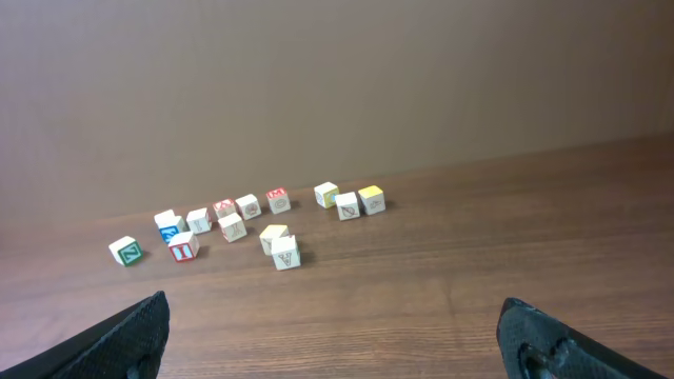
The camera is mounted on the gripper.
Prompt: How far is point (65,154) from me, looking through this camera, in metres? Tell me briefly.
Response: Point (65,154) appears at a camera distance of 0.648 metres.

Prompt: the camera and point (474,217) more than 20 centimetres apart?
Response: yep

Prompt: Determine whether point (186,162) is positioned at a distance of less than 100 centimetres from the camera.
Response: yep

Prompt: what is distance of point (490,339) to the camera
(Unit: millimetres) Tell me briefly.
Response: Along the camera's viewing axis, point (490,339) is 289 millimetres out.

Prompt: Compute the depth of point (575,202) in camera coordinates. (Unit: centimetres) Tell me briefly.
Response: Point (575,202) has a depth from the camera of 44.3 centimetres.

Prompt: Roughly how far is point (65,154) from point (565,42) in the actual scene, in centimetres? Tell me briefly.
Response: The Euclidean distance from point (65,154) to point (565,42) measures 89.2 centimetres.

